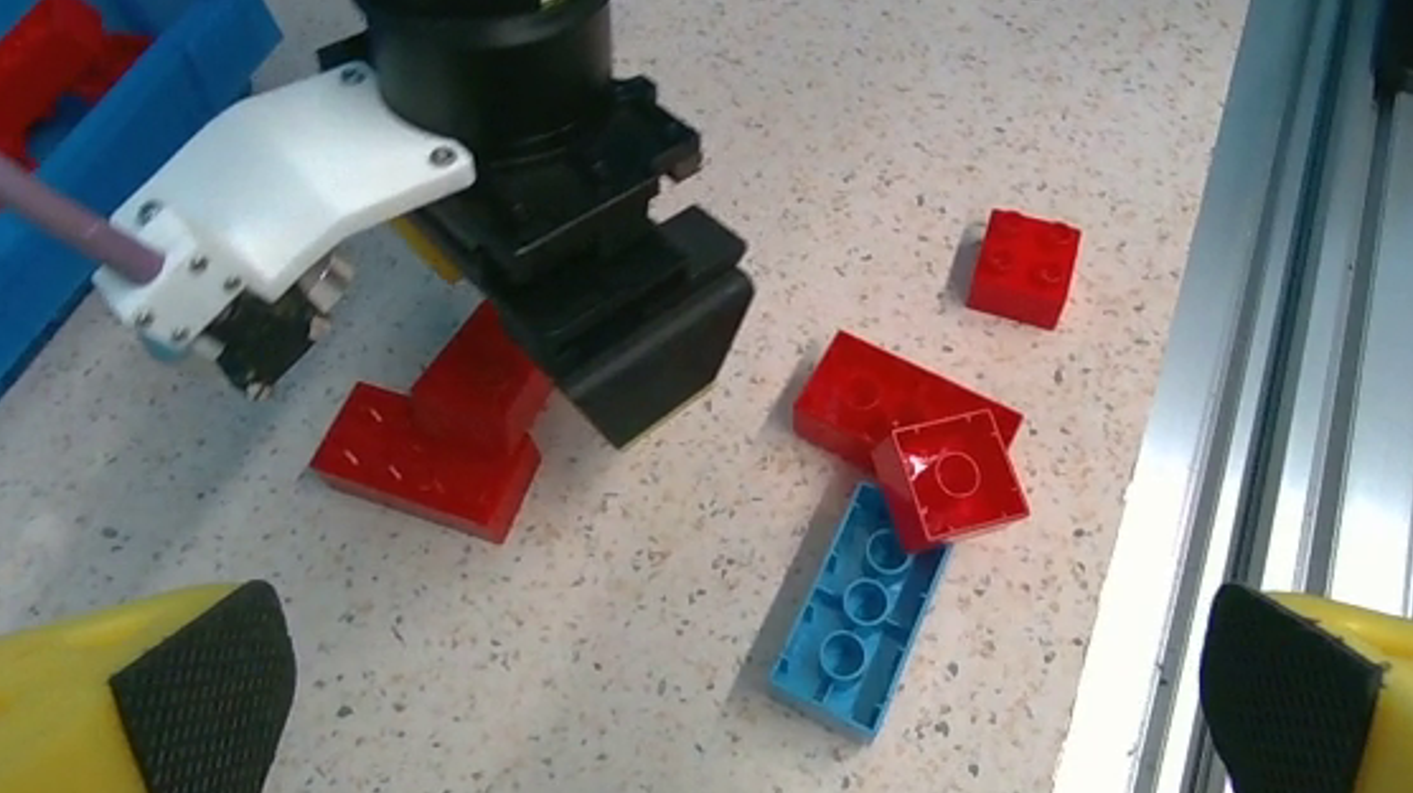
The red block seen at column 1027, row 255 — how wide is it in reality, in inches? around 1.2 inches
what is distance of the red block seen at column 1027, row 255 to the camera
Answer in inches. around 13.3 inches
